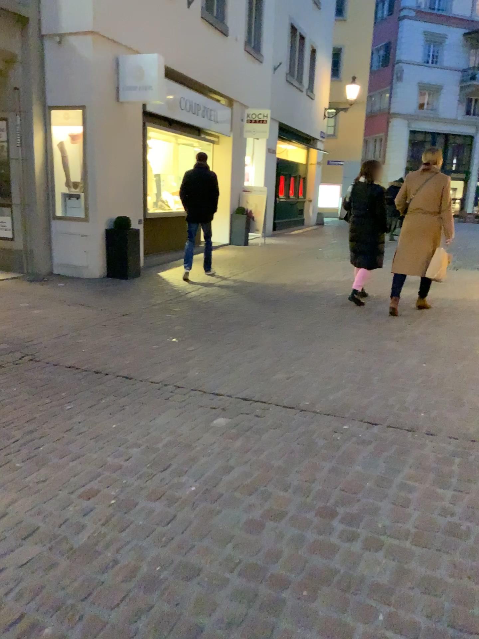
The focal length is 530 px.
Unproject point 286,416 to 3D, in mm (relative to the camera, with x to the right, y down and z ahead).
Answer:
(277, 597, 3016)

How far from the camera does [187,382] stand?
360 centimetres

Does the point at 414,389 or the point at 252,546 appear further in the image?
the point at 414,389

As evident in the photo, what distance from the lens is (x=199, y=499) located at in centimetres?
221

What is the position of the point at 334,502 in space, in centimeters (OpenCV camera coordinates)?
(39, 78, 217)

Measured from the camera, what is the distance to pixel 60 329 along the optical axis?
4.98 metres

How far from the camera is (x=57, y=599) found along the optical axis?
1.69m

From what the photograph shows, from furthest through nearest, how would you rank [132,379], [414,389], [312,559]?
[132,379] > [414,389] > [312,559]

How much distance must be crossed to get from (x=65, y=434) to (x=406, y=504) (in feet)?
5.83

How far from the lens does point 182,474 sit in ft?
7.93

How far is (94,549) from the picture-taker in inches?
75.7

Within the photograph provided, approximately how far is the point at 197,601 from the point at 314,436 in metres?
1.25

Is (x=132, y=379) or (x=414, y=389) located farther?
(x=132, y=379)

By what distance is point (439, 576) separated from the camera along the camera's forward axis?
5.70 feet

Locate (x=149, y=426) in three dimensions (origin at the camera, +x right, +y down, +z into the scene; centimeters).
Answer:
(-49, 63, 292)

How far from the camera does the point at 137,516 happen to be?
2111 millimetres

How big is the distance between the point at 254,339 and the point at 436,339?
1520mm

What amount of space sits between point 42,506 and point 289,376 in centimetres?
191

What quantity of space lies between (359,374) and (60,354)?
2.36 m

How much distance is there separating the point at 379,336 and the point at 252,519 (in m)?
2.81

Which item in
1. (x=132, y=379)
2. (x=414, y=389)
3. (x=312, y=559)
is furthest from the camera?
(x=132, y=379)

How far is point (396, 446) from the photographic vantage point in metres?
2.62
